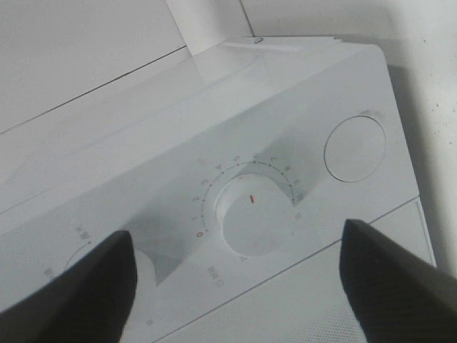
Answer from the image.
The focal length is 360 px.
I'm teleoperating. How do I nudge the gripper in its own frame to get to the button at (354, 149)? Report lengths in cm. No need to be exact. 7 right, 1 up and 7 forward
